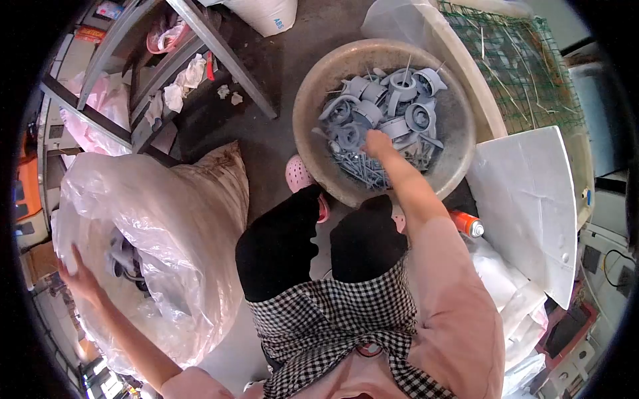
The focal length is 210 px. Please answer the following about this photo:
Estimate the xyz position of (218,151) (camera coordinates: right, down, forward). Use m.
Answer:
(-0.472, -0.232, 0.758)

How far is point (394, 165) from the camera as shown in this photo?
15.98 inches

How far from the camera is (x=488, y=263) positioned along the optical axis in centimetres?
45.9

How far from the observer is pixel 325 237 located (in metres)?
0.64

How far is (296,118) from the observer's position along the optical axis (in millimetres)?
556

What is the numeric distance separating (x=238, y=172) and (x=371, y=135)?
536 millimetres

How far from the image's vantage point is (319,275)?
0.60 m

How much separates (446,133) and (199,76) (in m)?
0.81

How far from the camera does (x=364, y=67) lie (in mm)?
591

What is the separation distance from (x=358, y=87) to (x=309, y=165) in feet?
1.02

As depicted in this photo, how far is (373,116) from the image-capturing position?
0.60 meters

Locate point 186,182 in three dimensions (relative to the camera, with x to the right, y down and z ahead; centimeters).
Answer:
(-42.6, -7.0, 50.1)

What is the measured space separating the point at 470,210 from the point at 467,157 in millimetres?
289

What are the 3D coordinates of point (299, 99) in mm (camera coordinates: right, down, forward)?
(-87, -314, 544)

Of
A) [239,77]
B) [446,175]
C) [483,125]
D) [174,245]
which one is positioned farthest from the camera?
[446,175]

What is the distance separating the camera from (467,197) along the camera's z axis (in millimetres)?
681

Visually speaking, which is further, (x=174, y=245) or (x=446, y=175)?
(x=446, y=175)

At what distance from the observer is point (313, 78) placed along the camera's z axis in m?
0.54

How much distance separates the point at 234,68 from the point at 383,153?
0.49 m

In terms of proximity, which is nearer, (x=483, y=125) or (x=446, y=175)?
(x=483, y=125)

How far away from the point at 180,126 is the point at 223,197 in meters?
0.56

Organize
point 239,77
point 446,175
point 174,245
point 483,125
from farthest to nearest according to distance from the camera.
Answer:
1. point 446,175
2. point 239,77
3. point 483,125
4. point 174,245
